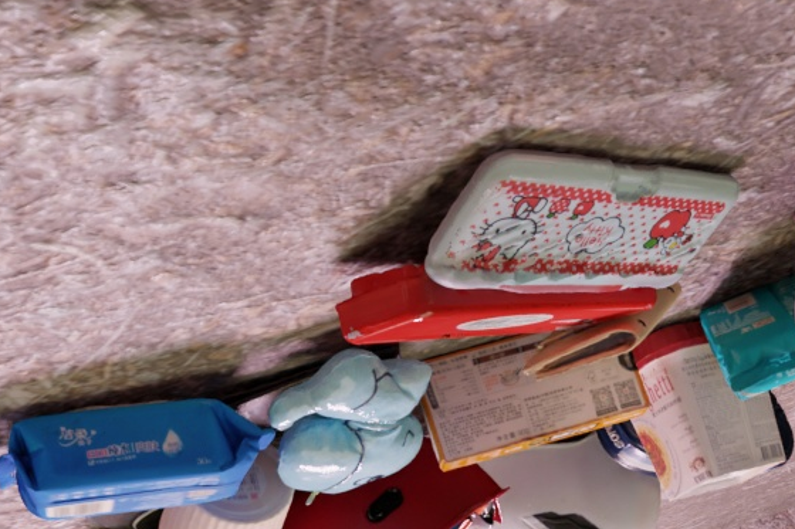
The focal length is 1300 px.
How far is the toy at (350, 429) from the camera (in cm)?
84.4
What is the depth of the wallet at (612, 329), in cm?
84.6
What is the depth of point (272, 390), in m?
0.850
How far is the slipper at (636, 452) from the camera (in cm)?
122.5
